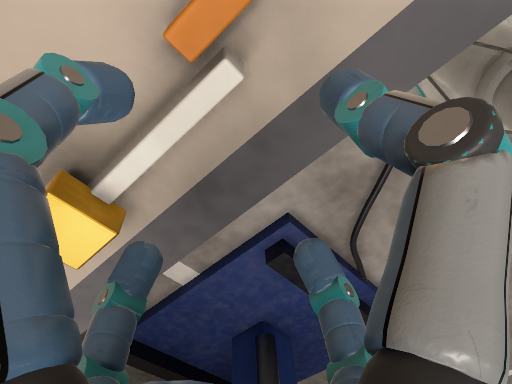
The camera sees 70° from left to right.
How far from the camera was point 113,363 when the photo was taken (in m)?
0.11

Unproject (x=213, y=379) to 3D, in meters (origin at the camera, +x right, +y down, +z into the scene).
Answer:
(-0.254, 1.119, 2.187)

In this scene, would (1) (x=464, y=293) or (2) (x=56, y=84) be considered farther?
(2) (x=56, y=84)

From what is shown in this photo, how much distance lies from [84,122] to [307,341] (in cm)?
213.9

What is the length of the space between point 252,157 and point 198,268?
5.082 feet

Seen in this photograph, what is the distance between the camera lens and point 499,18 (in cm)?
18.4

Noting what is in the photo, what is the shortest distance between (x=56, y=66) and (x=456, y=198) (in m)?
0.08

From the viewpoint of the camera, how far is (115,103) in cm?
9.4

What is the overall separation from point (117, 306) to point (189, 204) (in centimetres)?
12.8

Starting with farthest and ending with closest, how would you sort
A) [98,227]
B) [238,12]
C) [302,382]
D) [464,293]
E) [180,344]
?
[302,382]
[180,344]
[98,227]
[238,12]
[464,293]

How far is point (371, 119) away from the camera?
3.13 inches

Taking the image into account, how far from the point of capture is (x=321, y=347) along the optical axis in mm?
2074

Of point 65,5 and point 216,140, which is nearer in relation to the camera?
point 65,5

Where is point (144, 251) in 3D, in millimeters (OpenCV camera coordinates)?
(-41, 22, 136)

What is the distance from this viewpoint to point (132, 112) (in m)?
0.21

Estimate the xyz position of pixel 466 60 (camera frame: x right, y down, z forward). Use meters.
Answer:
(0.424, -0.265, 0.739)

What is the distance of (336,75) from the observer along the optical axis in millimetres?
101

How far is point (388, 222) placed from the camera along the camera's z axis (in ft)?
5.20

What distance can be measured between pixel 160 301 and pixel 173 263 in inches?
66.32

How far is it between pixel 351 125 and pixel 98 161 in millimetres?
183

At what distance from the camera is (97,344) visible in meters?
0.11

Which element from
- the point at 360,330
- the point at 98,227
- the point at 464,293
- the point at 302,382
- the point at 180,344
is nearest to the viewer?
the point at 464,293

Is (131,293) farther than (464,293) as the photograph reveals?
Yes
